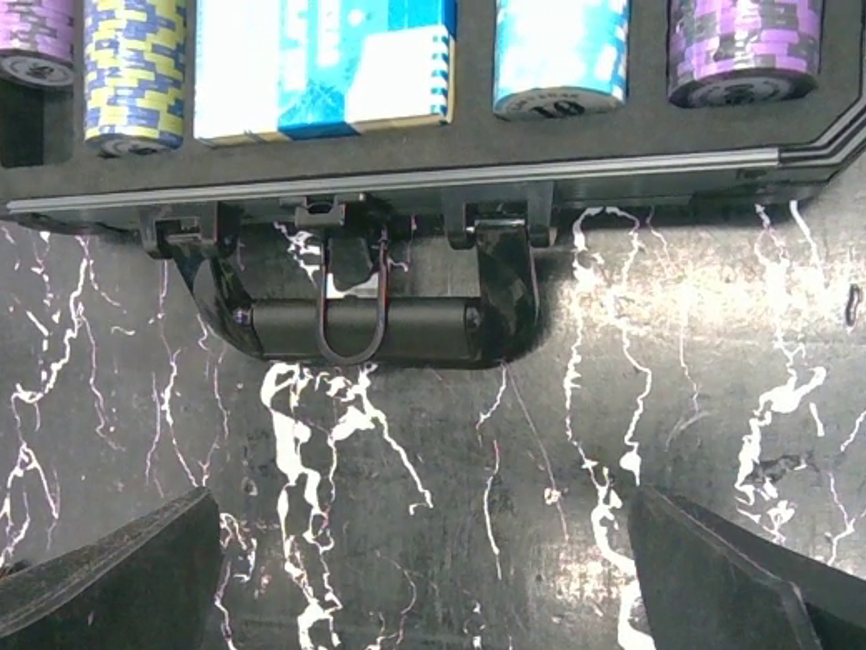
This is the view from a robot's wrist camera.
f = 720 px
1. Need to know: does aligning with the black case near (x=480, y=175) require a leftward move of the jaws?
no
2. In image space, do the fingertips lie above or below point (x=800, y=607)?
above
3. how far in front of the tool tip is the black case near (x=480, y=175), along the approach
119 millimetres
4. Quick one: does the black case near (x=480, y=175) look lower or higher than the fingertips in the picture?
higher
